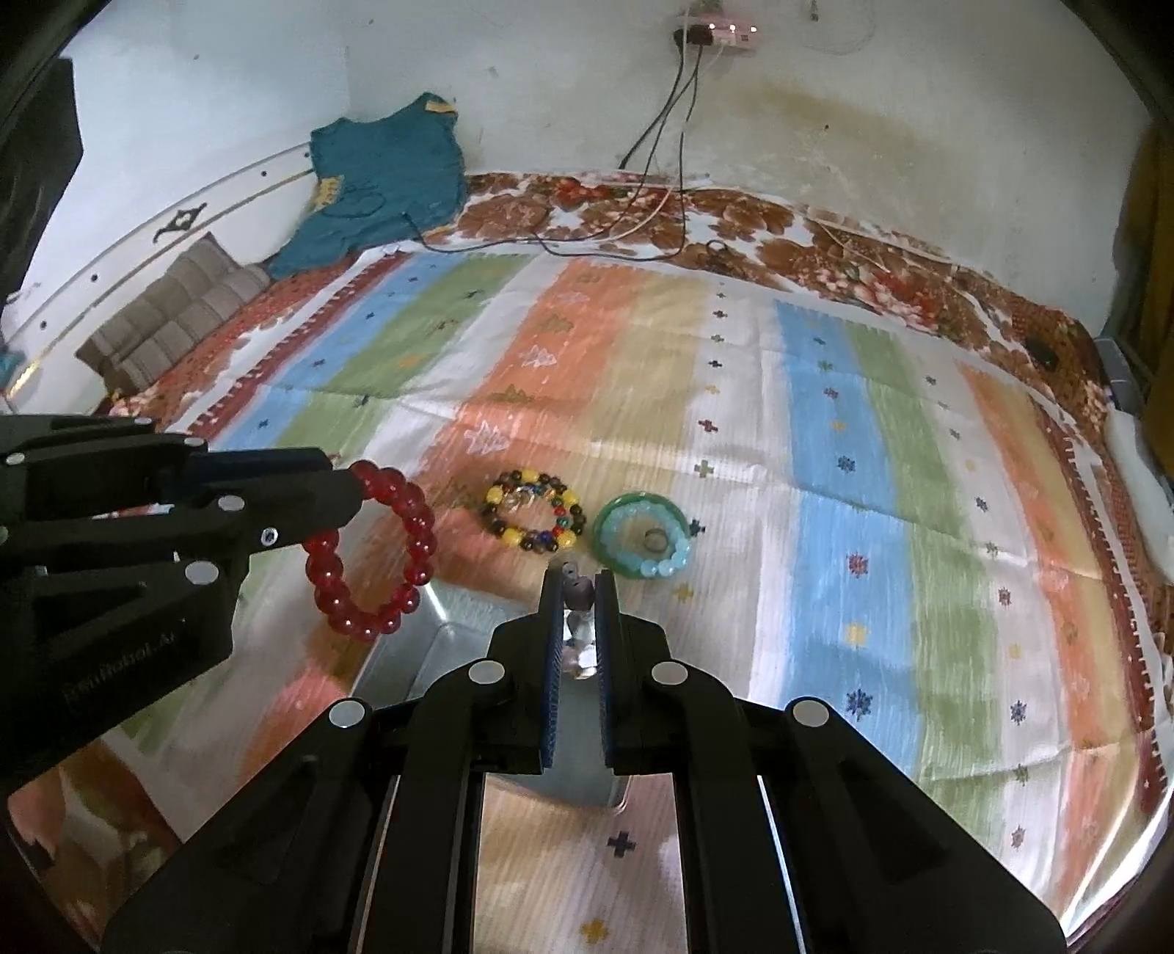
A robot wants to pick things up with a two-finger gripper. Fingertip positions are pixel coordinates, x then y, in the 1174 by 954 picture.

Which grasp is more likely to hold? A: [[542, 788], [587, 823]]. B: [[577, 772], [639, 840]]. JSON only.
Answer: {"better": "B", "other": "misses"}

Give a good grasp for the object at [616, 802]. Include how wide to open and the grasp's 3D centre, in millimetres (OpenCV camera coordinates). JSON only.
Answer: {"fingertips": [[588, 785], [629, 828]], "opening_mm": 34, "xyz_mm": [12, 176, 196]}

